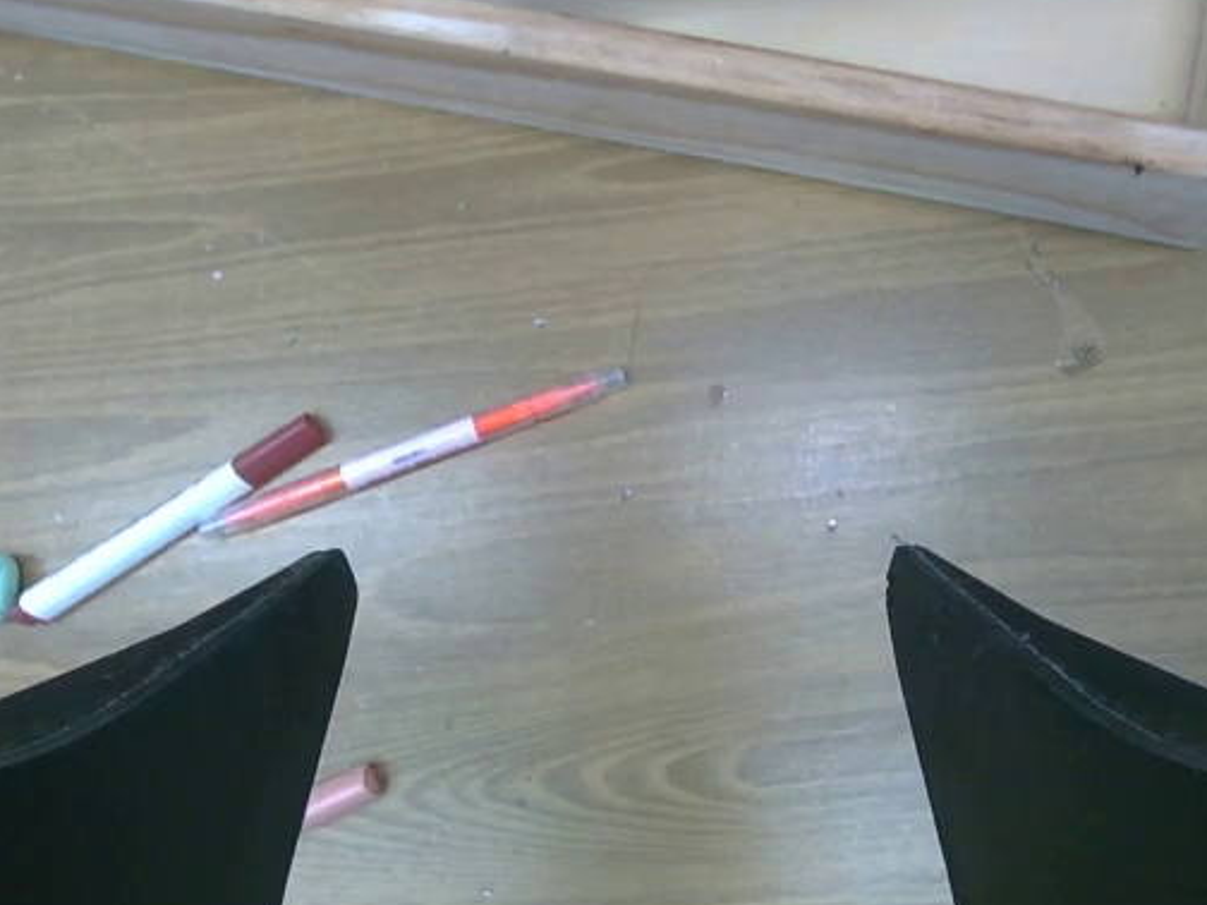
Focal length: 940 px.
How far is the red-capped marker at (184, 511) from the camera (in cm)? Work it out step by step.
Physical size ≈ 12.5 cm
Edges: (18, 620), (319, 424)
Apparent size = √((319 − 18)² + (620 − 424)²) = 359 px
Distance from the camera = focal length × physical size / apparent size = 940 × 12.5 / 359 = 32.7 cm
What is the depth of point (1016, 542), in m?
0.317
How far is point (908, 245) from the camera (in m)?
0.330
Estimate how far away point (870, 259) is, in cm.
33.0
